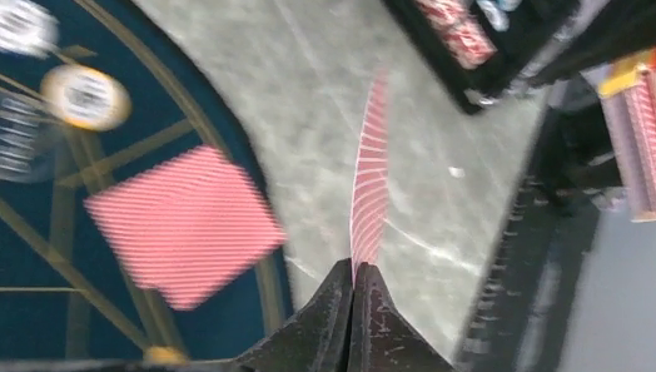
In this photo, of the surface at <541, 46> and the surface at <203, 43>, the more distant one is the surface at <541, 46>.
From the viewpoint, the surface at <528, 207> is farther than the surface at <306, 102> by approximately 10.4 cm.
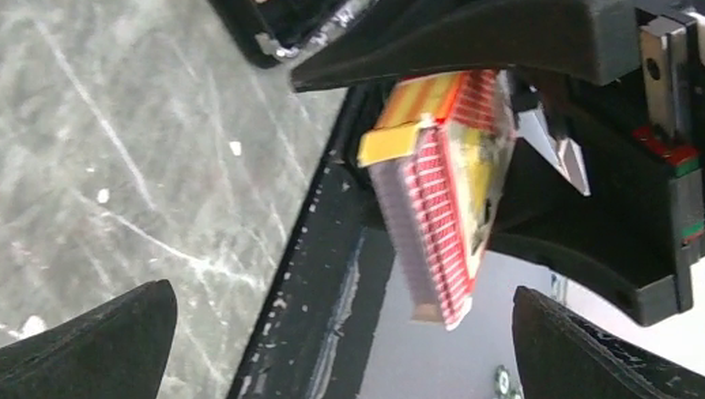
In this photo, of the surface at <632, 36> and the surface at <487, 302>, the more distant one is the surface at <487, 302>.
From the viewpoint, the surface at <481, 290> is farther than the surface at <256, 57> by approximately 26.0 cm.
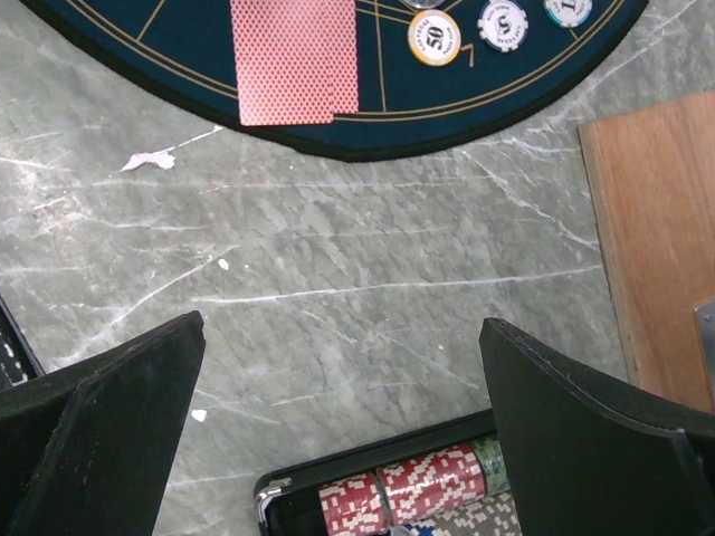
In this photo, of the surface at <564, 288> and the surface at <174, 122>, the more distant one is the surface at <564, 288>.
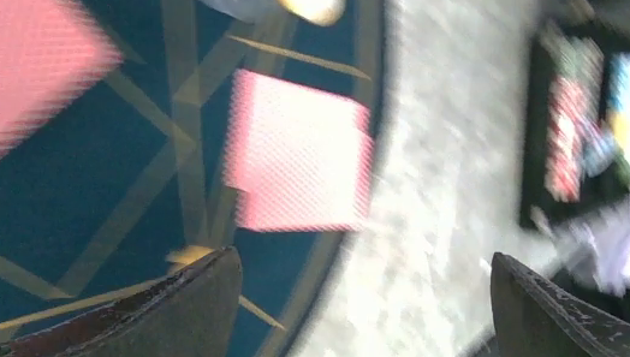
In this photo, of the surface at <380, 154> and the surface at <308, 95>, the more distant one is the surface at <380, 154>.
